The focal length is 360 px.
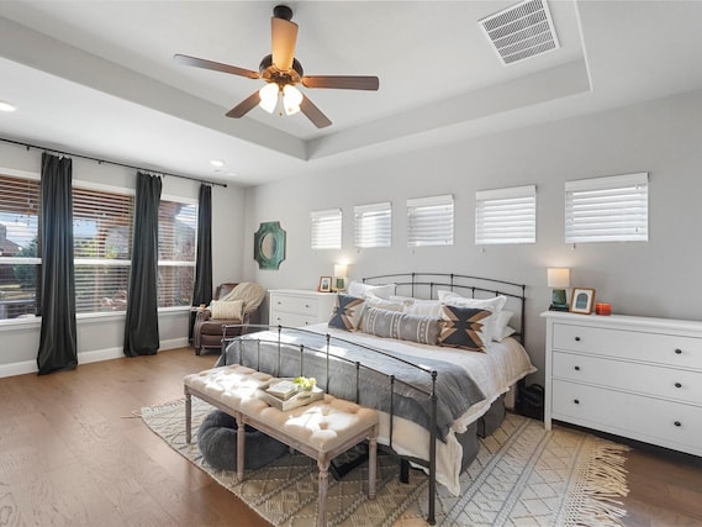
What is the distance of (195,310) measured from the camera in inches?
213

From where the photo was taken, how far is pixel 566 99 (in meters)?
2.96

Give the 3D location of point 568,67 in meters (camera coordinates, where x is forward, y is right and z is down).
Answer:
(2.89, 1.69, -1.53)

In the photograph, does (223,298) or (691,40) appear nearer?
(691,40)

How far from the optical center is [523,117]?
3.33 meters

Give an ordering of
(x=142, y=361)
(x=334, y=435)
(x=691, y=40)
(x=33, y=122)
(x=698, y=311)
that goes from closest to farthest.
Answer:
1. (x=334, y=435)
2. (x=691, y=40)
3. (x=698, y=311)
4. (x=33, y=122)
5. (x=142, y=361)

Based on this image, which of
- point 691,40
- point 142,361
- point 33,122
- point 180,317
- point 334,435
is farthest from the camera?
point 180,317

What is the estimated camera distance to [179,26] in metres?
2.45

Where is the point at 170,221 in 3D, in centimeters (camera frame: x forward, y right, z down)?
(545, -277, -64)

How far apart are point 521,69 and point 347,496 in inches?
131

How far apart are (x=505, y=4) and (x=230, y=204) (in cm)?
495

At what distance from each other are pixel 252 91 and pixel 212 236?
307 centimetres

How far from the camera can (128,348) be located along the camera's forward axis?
4.83 m

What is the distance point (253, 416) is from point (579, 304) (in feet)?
8.84

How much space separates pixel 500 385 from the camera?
9.18ft

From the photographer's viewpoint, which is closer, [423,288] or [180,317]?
[423,288]

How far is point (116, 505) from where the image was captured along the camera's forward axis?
1.94 metres

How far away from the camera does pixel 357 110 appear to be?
3745 mm

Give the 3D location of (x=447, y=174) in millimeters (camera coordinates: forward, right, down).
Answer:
(4029, 1054, -979)

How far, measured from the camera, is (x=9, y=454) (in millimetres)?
2383

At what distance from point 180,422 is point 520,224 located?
356 centimetres

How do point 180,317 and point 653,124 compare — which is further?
point 180,317

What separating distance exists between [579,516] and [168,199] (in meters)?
5.70
